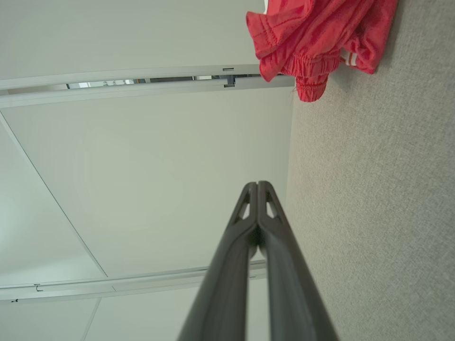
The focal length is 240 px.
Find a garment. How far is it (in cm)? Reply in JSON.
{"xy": [304, 31], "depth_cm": 17.5}
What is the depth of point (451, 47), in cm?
12.8
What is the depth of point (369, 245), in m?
0.22
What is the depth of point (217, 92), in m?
0.79
